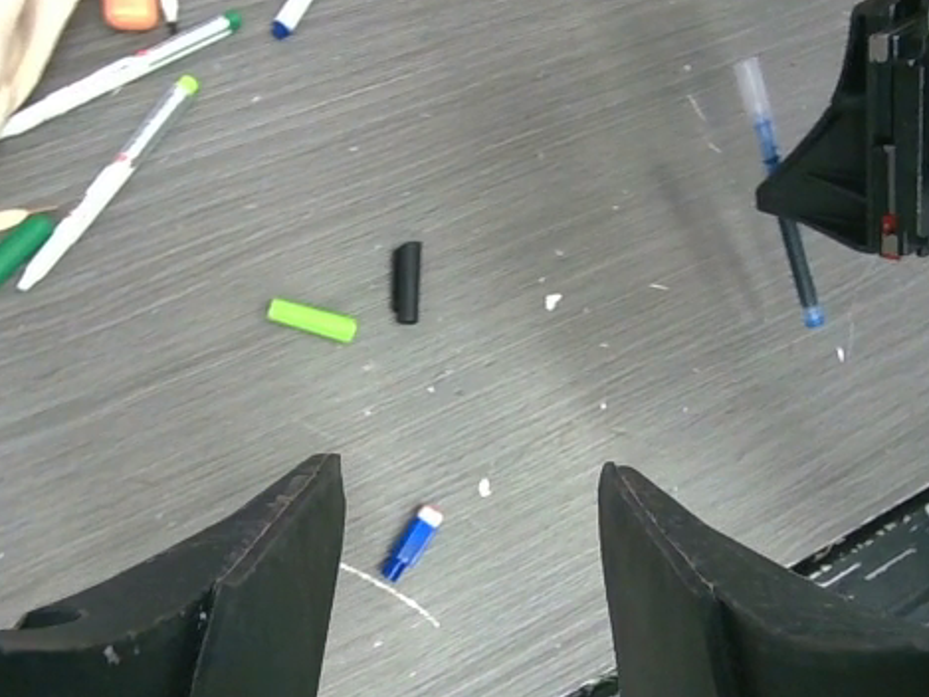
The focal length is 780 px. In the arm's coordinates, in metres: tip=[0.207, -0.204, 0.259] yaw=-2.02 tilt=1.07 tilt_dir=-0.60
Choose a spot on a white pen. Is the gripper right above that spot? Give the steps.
White pen: pixel (288, 20)
Spot straight below the gripper: (341, 498)
Error right in the picture ~ -0.038 m
Error up in the picture ~ 0.239 m
Picture right, in the arm's axes = (cos(yaw), sin(yaw)) = (cos(-2.02), sin(-2.02)) = (-0.434, -0.901)
Picture up, in the arm's axes = (-sin(yaw), cos(yaw)) = (0.901, -0.434)
Move = error right * picture right + error up * picture up = -0.038 * (-0.434, -0.901) + 0.239 * (0.901, -0.434) = (0.232, -0.069) m
New position = tip + move = (0.207, -0.204) + (0.232, -0.069) = (0.439, -0.273) m
Distance to move = sqrt(0.232**2 + (-0.069)**2) = 0.242 m
Lined up (within 0.02 m)? 0.242 >= 0.02, so no
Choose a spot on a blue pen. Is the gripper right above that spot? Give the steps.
Blue pen: pixel (428, 519)
Spot straight below the gripper: (341, 498)
Error right in the picture ~ 0.041 m
Error up in the picture ~ -0.010 m
Picture right, in the arm's axes = (cos(yaw), sin(yaw)) = (cos(-2.02), sin(-2.02)) = (-0.434, -0.901)
Picture up, in the arm's axes = (-sin(yaw), cos(yaw)) = (0.901, -0.434)
Move = error right * picture right + error up * picture up = 0.041 * (-0.434, -0.901) + (-0.010) * (0.901, -0.434) = (-0.027, -0.033) m
New position = tip + move = (0.207, -0.204) + (-0.027, -0.033) = (0.180, -0.237) m
Distance to move = sqrt((-0.027)**2 + (-0.033)**2) = 0.043 m
Lined up (within 0.02 m)? 0.043 >= 0.02, so no
